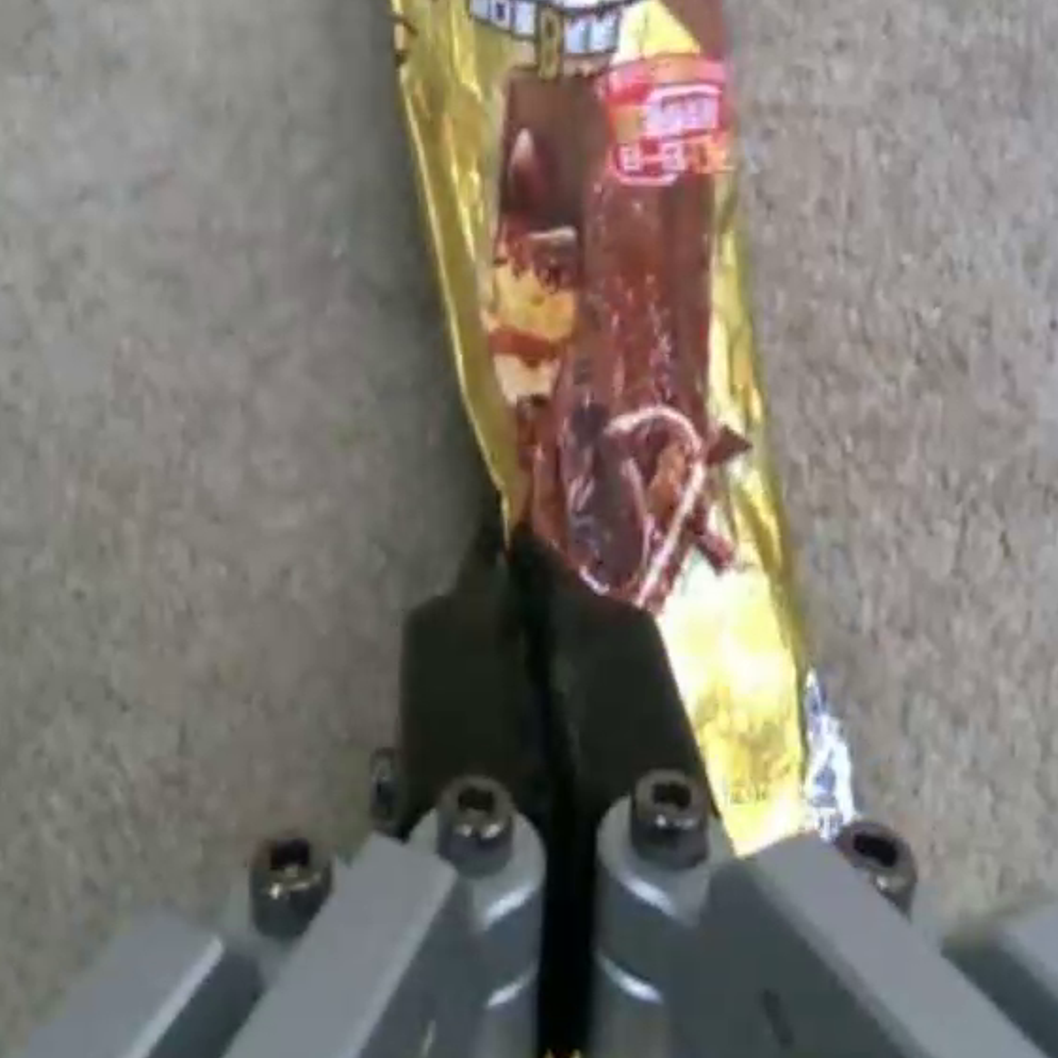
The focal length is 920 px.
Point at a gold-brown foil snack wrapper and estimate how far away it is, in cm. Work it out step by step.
Position in the image: (557, 27)
Edges: (465, 393), (753, 347)
Size in the image = sqrt((753 - 465)**2 + (393 - 347)**2) = 292 px
Real size ~ 4.8 cm
Depth = focal length * real size / size in the image = 920 * 4.8 / 292 = 15.1 cm
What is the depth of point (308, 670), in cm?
14.4
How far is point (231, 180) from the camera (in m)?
0.16
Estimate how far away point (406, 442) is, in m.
0.16
